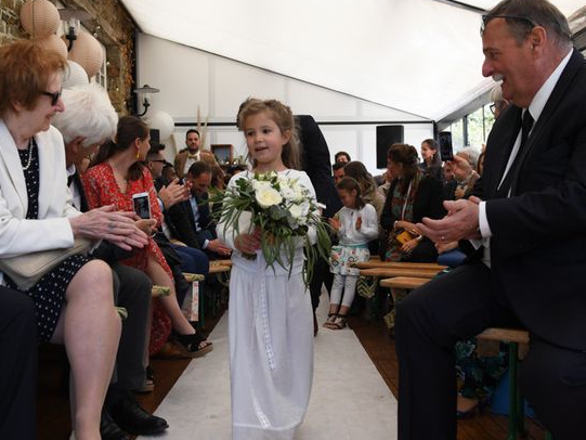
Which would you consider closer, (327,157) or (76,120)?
(76,120)

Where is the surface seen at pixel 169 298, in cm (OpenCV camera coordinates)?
(-71, 45, 371)

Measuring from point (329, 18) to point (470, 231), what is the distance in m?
8.97

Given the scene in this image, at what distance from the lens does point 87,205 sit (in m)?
3.01

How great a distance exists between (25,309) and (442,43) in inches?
350

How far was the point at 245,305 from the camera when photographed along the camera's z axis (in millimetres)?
2512

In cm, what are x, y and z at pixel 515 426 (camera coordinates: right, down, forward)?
(85, 79, 249)

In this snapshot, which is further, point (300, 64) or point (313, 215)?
point (300, 64)

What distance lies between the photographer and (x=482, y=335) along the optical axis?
2.02 metres

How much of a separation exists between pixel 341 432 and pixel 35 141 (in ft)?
5.50

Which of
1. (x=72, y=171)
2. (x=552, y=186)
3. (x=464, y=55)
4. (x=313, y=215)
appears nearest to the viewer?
(x=552, y=186)

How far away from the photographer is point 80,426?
191cm

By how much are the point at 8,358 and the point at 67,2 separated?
8.04 metres

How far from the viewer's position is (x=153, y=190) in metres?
3.67

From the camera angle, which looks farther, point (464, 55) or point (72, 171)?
point (464, 55)

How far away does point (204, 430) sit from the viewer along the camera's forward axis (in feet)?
9.01

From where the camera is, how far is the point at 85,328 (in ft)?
6.42

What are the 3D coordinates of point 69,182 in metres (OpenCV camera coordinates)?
(-1.02, -0.17, 2.94)

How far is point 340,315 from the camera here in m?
5.51

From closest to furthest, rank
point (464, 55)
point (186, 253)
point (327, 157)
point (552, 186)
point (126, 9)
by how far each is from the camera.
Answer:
point (552, 186), point (327, 157), point (186, 253), point (464, 55), point (126, 9)

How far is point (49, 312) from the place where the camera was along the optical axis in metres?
1.98

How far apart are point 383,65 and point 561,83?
402 inches

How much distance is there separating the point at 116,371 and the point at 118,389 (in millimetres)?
93
